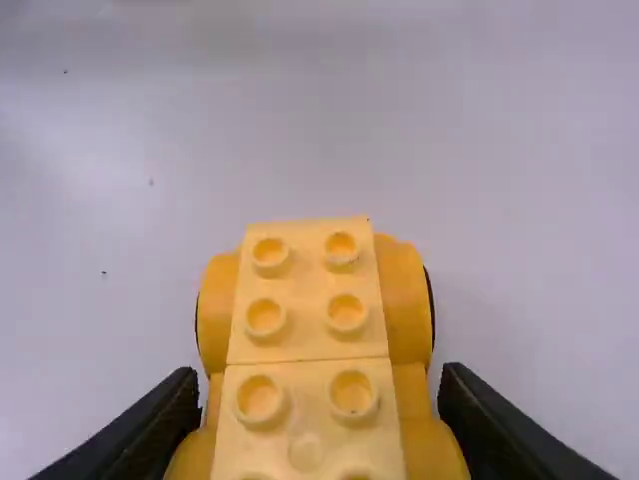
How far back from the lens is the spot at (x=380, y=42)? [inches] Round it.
Approximately 9in.
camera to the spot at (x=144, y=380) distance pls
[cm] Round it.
It's 11cm away.
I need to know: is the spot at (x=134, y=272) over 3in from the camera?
yes
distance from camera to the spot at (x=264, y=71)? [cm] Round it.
Estimated at 23cm.
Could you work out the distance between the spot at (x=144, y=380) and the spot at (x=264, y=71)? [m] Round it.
~0.18m
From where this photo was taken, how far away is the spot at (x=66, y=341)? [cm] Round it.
Somewhere near 13cm.
